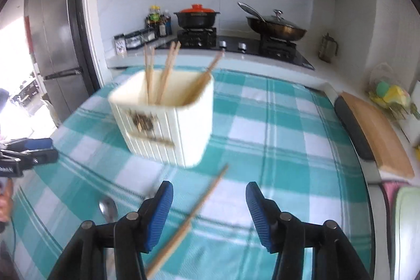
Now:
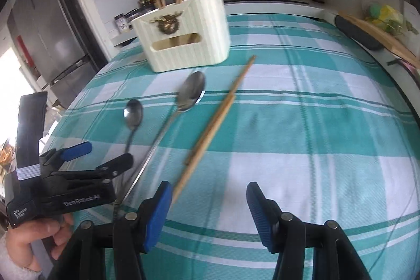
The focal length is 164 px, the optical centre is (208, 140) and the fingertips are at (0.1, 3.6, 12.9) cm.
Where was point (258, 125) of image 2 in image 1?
[202, 259]
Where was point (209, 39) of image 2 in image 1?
[182, 148]
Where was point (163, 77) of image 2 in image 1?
[135, 164]
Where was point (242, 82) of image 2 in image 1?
[204, 205]
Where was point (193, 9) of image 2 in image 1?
[169, 119]
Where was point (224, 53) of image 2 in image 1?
[198, 154]
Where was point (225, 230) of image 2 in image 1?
out of view
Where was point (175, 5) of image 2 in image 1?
[152, 106]
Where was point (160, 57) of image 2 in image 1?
[134, 142]
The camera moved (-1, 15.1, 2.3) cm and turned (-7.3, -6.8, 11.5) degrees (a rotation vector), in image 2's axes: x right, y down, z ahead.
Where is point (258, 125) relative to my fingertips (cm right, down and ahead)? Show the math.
In image 1: (202, 259)
Lens distortion: too large to triangulate
Depth by eye: about 17.3 cm
Right of the camera: about 5.5 cm
Down from the camera: about -1.7 cm
From the fingertips = (right, down, depth) - fingertips = (5.5, -1.7, 17.3) - (0.1, 3.6, 12.9) = (5.4, -5.3, 4.4) cm
Would the fingertips close on that exact spot? no
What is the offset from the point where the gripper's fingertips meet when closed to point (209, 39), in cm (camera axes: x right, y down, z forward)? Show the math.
In image 1: (182, 148)
Lens distortion: too large to triangulate
Depth by eye: about 23.2 cm
Right of the camera: about 0.2 cm
Down from the camera: about -16.5 cm
From the fingertips = (right, down, depth) - fingertips = (0.2, -16.5, 23.2) - (0.1, 3.6, 12.9) = (0.1, -20.1, 10.3) cm
Would the fingertips close on that exact spot? no
